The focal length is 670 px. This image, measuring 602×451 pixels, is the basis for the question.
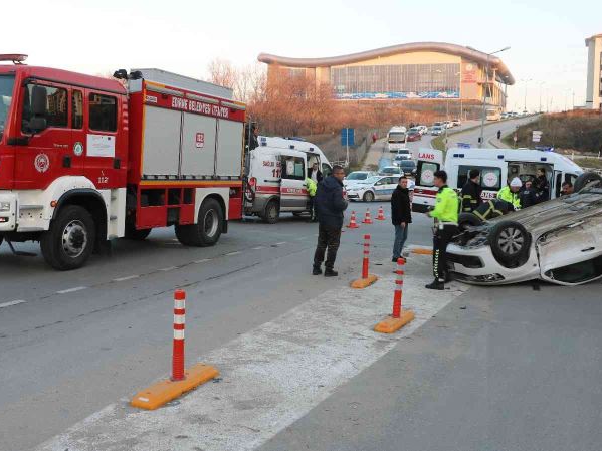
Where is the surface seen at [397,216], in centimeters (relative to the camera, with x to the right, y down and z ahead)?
(177, -17, 1222)

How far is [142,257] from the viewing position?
1251 cm

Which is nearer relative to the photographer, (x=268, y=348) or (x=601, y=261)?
(x=268, y=348)

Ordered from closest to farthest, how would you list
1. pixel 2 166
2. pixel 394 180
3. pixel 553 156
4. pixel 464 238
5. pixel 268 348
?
pixel 268 348 < pixel 2 166 < pixel 464 238 < pixel 553 156 < pixel 394 180

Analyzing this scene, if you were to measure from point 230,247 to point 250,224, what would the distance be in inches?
218

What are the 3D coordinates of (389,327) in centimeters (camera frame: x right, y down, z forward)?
(100, 116, 754)

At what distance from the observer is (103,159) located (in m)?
11.1

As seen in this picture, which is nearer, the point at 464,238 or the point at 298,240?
the point at 464,238

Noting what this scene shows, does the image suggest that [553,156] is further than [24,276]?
Yes

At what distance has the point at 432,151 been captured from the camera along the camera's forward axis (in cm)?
2058

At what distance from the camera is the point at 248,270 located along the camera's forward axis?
1155 centimetres

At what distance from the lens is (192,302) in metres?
8.76

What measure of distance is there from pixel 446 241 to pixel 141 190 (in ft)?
18.1

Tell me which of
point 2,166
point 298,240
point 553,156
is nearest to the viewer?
point 2,166

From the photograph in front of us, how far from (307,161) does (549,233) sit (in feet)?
39.3

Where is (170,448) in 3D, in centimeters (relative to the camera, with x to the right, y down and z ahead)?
(-84, 143, 427)

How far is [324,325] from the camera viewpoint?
773cm

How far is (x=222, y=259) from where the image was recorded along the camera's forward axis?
41.7 ft

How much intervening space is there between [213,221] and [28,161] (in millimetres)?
5340

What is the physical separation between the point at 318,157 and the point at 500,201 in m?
9.62

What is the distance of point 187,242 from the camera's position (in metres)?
14.3

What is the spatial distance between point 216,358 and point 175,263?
5.93 metres

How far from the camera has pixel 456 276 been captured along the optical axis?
1082 cm
